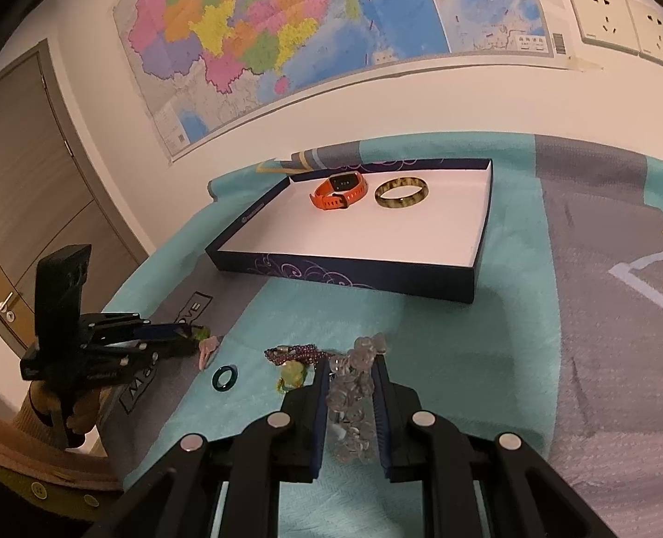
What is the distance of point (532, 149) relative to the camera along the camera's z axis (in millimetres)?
268

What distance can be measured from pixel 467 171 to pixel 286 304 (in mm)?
244

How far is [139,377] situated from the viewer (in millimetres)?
239

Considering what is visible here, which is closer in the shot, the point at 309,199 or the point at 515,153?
the point at 515,153

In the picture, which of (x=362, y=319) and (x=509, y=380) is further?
(x=362, y=319)

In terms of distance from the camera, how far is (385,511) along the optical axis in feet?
0.31

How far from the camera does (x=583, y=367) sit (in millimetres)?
105

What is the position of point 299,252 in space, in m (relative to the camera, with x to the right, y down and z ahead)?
(-0.034, -0.018, 0.296)

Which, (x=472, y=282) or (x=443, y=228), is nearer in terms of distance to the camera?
(x=472, y=282)

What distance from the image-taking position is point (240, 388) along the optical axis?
0.19 m

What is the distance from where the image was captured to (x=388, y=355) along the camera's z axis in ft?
0.55

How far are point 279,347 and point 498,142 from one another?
349 millimetres

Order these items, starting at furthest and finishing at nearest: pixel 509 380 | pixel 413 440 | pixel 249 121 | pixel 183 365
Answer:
pixel 249 121 → pixel 183 365 → pixel 509 380 → pixel 413 440

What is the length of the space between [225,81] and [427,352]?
58.9cm

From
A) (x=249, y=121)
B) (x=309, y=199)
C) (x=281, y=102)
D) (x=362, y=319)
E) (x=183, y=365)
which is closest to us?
(x=362, y=319)

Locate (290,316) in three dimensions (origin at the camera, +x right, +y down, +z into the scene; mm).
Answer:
(-34, 39, 229)

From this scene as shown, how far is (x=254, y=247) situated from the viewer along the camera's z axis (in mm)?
345

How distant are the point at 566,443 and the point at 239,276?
324mm

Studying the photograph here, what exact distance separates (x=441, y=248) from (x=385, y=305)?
7.2 cm

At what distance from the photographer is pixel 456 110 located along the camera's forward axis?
313 millimetres

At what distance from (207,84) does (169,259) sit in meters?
0.38

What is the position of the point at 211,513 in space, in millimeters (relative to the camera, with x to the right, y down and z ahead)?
(-34, 64, 49)

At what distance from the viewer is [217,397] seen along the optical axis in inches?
7.38
